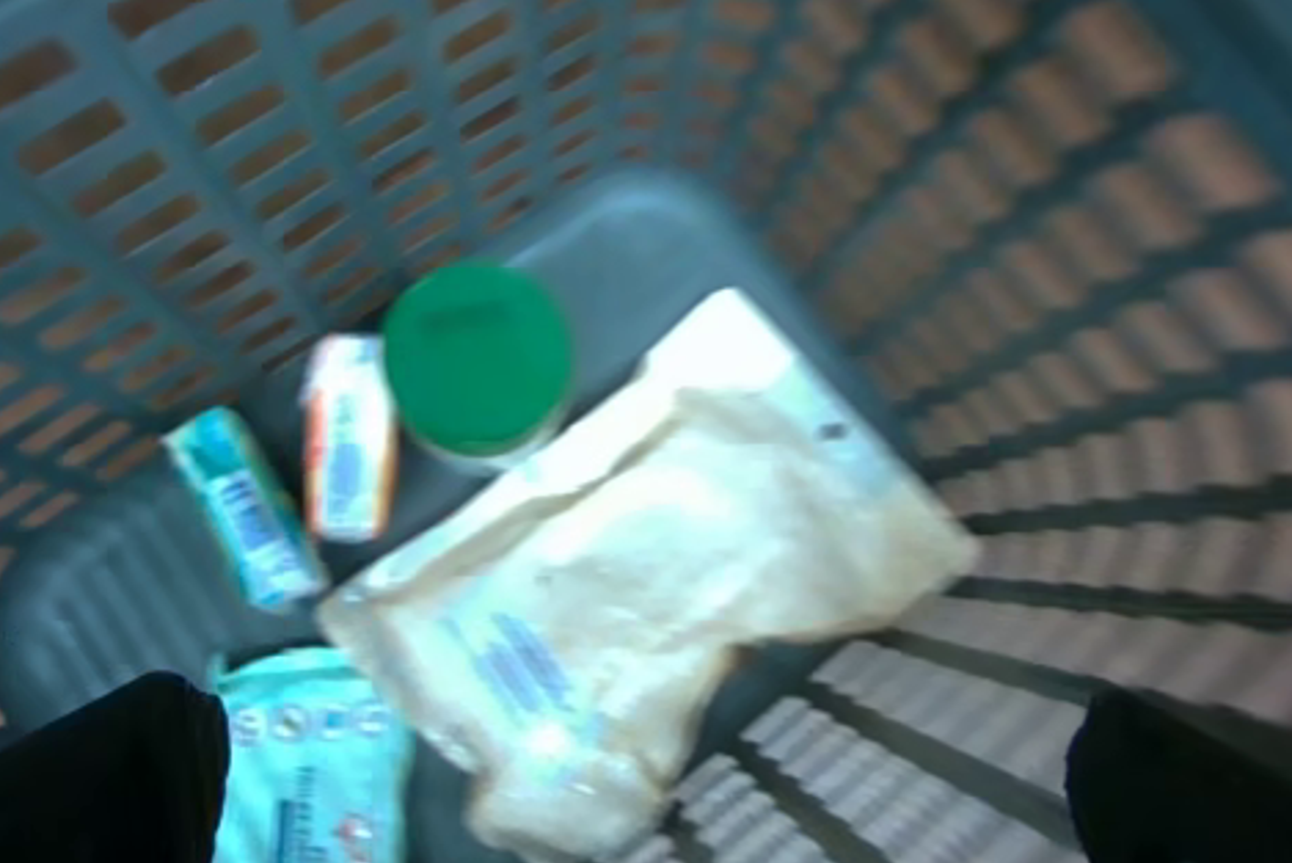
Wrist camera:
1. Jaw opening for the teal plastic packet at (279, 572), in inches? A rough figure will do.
Just about 1 in.
